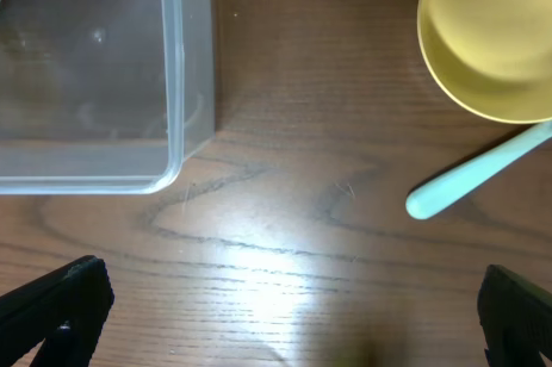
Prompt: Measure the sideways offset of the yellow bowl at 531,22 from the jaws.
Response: Right: 15.4 centimeters

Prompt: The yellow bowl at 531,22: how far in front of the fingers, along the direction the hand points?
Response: 18.7 centimeters

